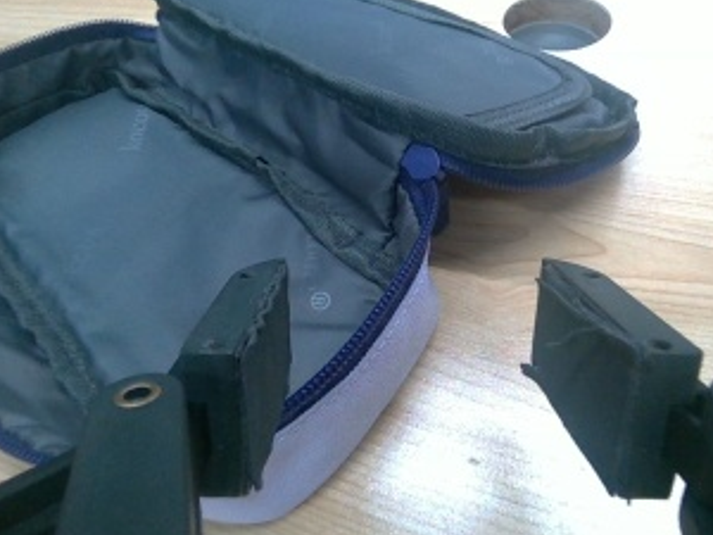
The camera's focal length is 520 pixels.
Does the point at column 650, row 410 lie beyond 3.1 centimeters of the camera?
Yep
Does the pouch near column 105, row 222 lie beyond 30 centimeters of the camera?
Nope
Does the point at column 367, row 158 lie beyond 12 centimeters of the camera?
Yep
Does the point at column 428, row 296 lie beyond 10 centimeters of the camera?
Yep
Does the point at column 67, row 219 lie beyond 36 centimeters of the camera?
Nope
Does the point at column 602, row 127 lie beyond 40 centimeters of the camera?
Nope
